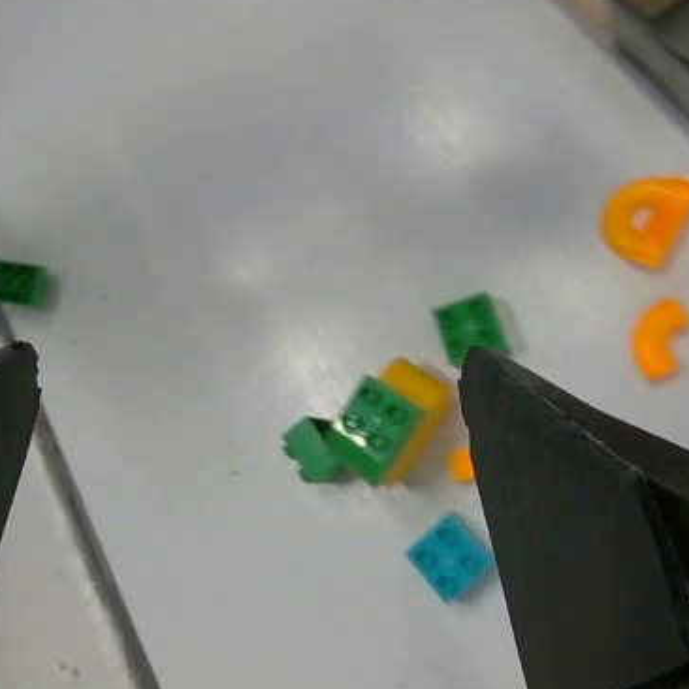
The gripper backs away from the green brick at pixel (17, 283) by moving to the right.
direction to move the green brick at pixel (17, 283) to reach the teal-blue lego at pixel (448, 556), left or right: right
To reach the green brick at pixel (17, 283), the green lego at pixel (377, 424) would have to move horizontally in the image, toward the left.
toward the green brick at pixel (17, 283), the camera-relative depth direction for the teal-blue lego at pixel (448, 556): farther
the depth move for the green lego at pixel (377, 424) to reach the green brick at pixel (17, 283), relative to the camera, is farther
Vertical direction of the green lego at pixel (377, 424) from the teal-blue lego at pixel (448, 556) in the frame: up
